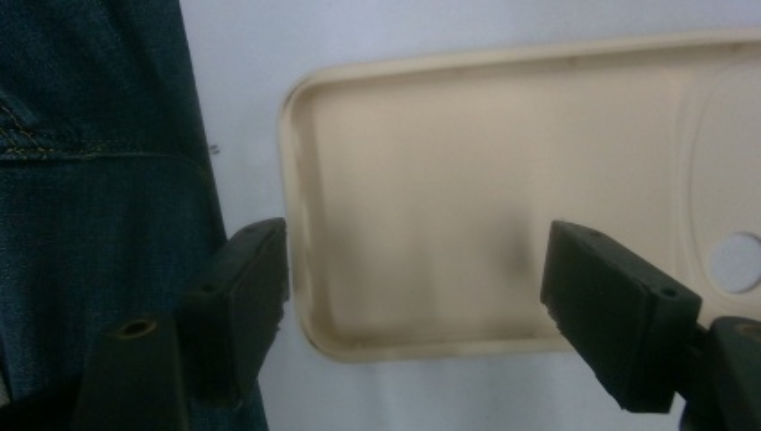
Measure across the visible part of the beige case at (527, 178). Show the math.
Physical span: about 9.0 cm
Endpoints: (517, 50), (542, 349)
Apparent span = sqrt((542 - 517)^2 + (349 - 50)^2) = 300 px
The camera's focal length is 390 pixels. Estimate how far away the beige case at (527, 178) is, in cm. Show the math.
Depth = focal length * physical span / apparent span = 390 * 9.0 / 300 = 11.7 cm
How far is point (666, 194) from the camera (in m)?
0.114
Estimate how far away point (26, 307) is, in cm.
14.2
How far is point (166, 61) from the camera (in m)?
0.182
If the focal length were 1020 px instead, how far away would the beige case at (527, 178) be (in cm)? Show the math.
Depth = focal length * physical span / apparent span = 1020 * 9.0 / 300 = 30.6 cm
